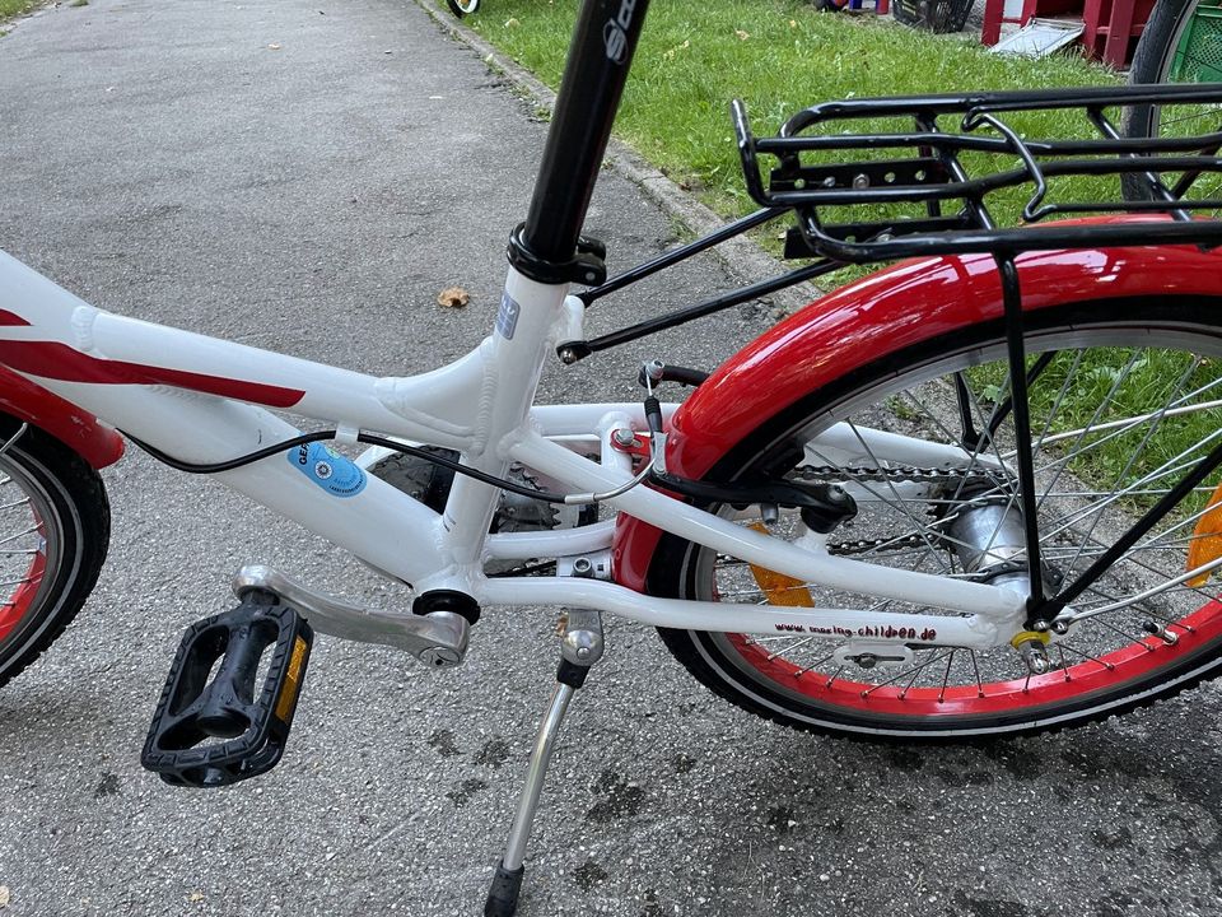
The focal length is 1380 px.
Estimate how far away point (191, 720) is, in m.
0.820
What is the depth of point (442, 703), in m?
1.088
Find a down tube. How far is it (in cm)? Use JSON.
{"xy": [278, 475], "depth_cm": 87.0}
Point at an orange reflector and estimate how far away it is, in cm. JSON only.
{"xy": [780, 585], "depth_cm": 95.5}
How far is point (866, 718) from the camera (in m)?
1.004
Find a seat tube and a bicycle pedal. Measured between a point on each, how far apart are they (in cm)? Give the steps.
Seat tube: at (503, 405), depth ≈ 82.9 cm
Bicycle pedal: at (232, 696), depth ≈ 82.2 cm
Offset across the image ≈ 23.7 cm
Depth offset = 82.9 - 82.2 = 0.7 cm
Straight-line distance = sqrt(offset across the image^2 + depth offset^2) = sqrt(23.7^2 + 0.7^2) = 23.7 cm
